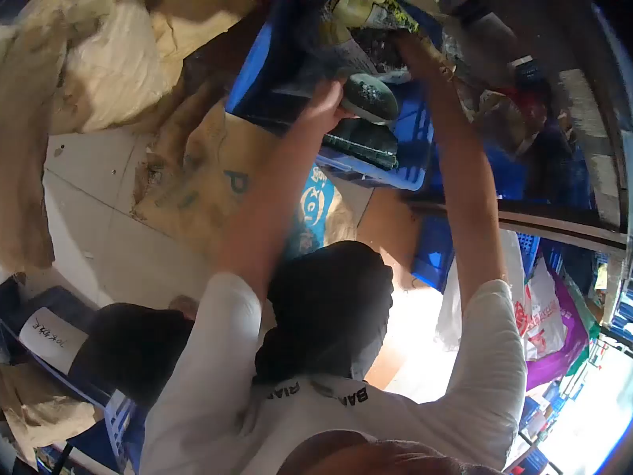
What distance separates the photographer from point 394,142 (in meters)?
0.460

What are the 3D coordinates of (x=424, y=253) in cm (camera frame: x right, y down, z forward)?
(36.4, 5.4, 76.5)

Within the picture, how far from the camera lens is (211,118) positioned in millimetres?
386

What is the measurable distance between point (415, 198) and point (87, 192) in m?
1.084

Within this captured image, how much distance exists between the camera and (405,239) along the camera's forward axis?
744mm

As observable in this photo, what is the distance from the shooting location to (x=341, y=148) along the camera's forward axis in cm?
45.8

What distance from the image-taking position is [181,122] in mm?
462

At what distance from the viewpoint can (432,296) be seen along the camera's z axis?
116.7 centimetres

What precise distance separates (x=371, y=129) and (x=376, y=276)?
11.61 inches

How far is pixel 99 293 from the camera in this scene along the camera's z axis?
1.800 ft

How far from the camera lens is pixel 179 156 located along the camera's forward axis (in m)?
0.475

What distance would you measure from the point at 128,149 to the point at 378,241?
2.644ft

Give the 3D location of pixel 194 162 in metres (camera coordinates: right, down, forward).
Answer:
(-0.275, -0.169, 0.484)

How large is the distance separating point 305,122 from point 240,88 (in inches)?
5.88

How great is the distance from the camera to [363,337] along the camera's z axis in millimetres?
325

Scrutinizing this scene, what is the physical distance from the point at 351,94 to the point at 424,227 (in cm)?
48.8

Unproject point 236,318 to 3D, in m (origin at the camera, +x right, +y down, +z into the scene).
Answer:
(-0.085, 0.088, 0.245)
